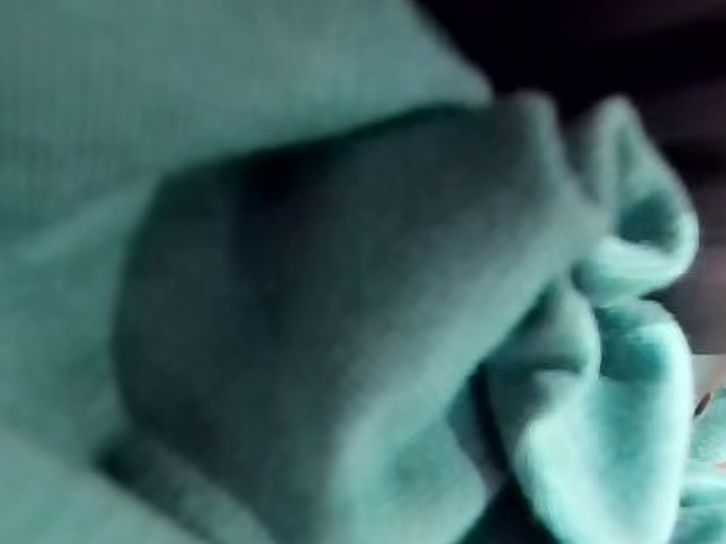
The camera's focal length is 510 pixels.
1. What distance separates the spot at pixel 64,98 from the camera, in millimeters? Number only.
41
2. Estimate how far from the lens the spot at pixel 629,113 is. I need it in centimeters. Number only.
5.4
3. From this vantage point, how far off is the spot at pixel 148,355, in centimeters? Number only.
4.5
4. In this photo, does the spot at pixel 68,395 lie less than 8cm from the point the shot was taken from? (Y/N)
Y
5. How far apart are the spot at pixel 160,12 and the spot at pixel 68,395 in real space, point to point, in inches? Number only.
1.2
